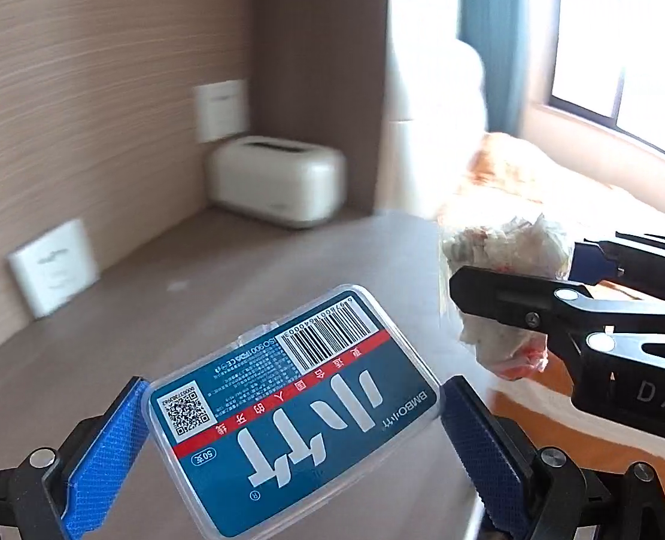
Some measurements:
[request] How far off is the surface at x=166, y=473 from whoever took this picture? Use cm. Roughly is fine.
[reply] 21 cm
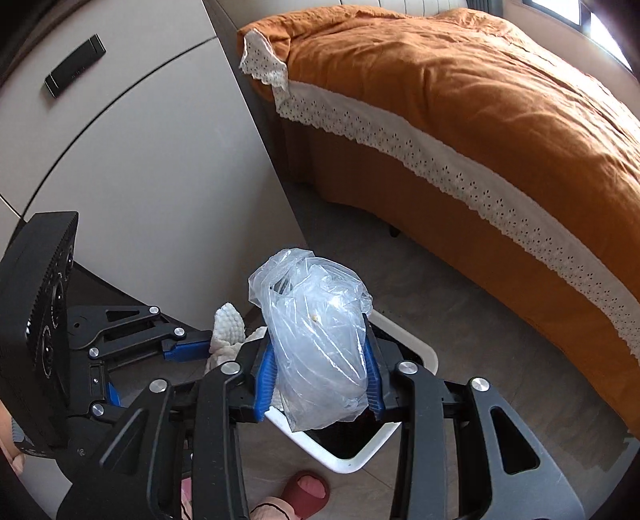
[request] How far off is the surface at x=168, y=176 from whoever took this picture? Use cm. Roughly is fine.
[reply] 27 cm
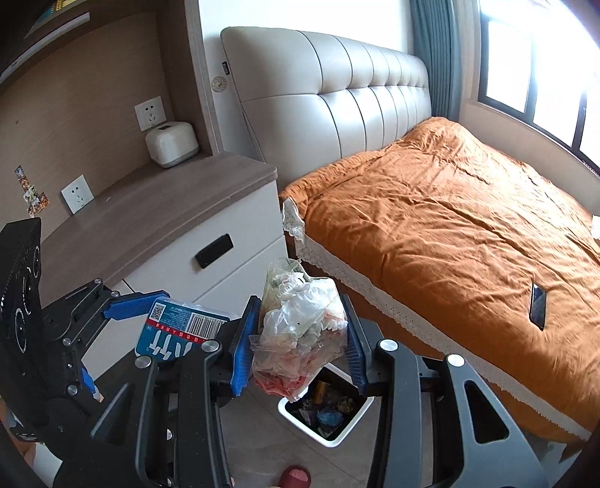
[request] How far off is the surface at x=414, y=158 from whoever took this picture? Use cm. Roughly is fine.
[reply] 99 cm
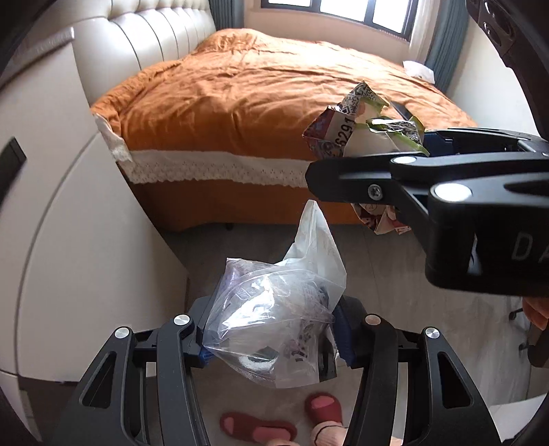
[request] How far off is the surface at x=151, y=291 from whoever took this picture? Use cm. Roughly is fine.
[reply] 39 cm
